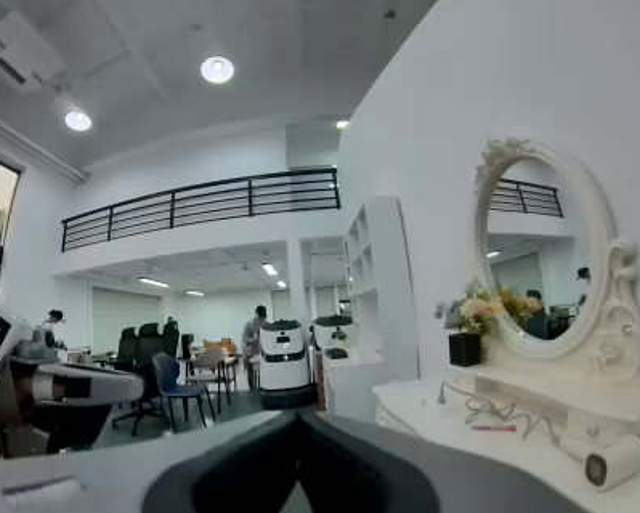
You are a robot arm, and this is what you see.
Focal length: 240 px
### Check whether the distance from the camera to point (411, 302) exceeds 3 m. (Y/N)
N

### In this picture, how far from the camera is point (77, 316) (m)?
Around 3.86 m

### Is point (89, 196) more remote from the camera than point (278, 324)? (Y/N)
Y

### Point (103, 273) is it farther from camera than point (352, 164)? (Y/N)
Y

